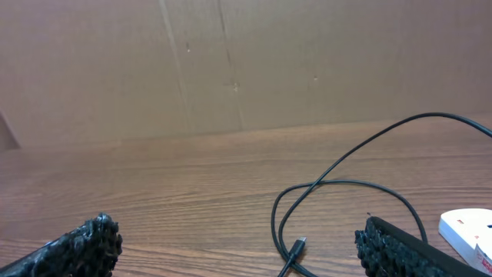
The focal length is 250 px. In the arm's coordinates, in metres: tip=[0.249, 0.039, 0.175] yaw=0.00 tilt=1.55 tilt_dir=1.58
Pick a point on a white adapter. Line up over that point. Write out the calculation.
White adapter: at (465, 223)
Going straight down, the gripper lands: below the image
Offset right in the image ≈ 0.213 m
Offset up in the image ≈ 0.131 m
Image right, in the arm's axes = (cos(yaw), sin(yaw)) = (cos(0.00), sin(0.00)) = (1.000, 0.000)
Image up, in the arm's axes = (-sin(yaw), cos(yaw)) = (0.000, 1.000)
Move = offset right × image right + offset up × image up = 0.213 × (1.000, 0.000) + 0.131 × (0.000, 1.000) = (0.213, 0.131) m
New position = tip + move = (0.249, 0.039) + (0.213, 0.131) = (0.462, 0.170) m
Length of the move = √(0.213² + 0.131²) = 0.250 m
Already lined up (within 0.02 m)? 0.250 ≥ 0.02, so no
